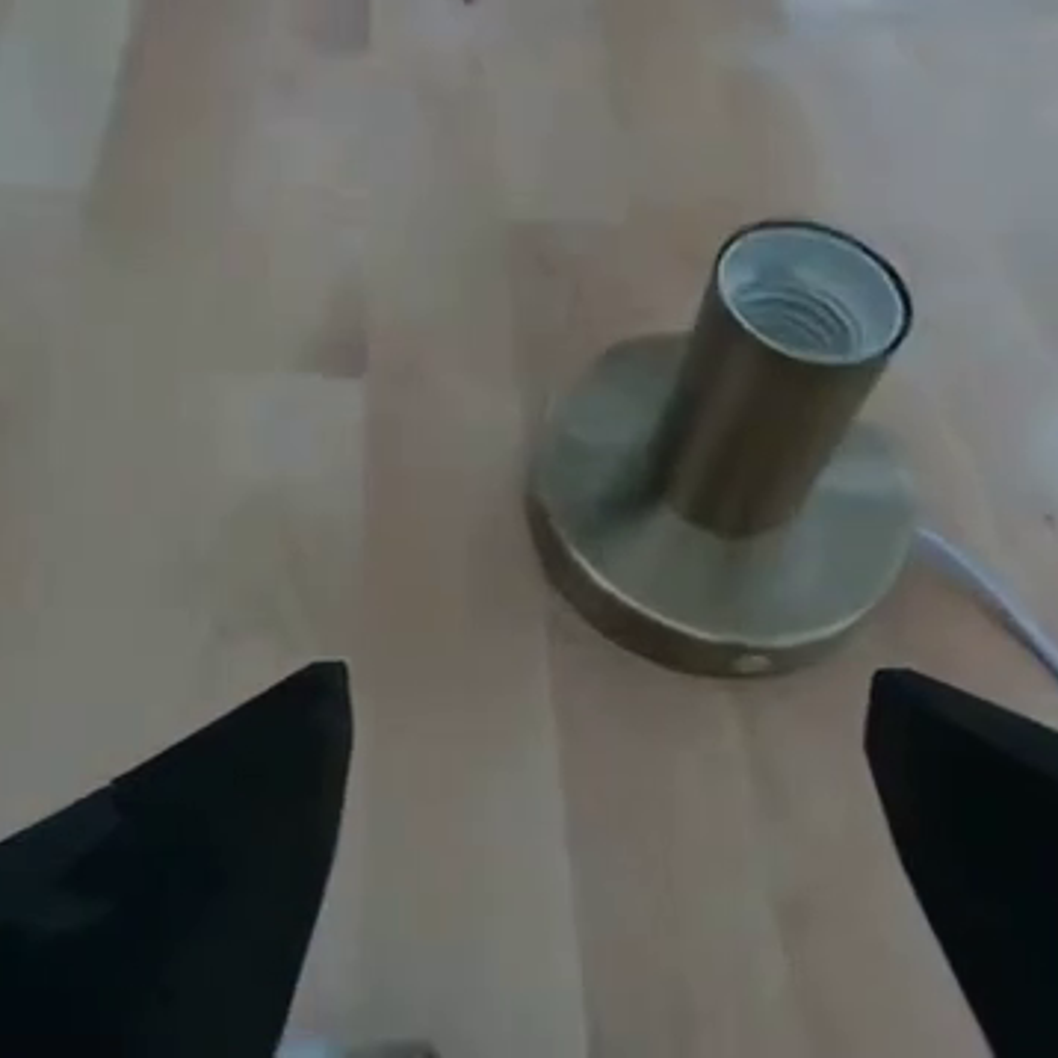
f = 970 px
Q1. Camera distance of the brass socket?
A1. about 20.8 cm

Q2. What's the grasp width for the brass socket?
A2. about 9.7 cm

